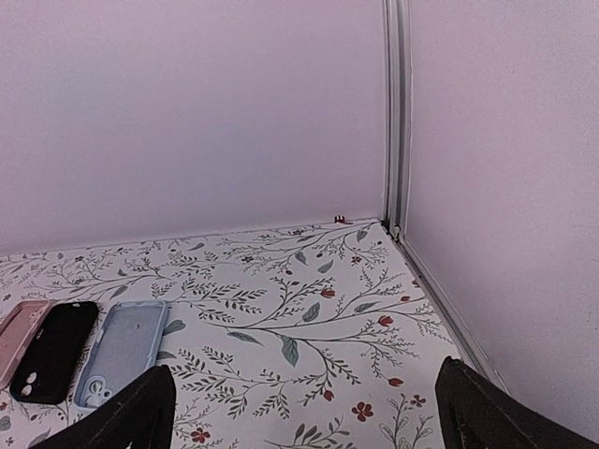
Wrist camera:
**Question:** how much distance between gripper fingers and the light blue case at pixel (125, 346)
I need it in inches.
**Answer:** around 10.7 inches

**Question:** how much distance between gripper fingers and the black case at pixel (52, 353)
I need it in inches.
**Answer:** around 13.0 inches

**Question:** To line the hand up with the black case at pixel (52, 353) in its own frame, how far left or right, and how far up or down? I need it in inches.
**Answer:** left: 10.8 inches, down: 5.9 inches

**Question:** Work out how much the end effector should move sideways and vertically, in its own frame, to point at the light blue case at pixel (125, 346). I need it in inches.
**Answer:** left: 7.2 inches, down: 5.8 inches

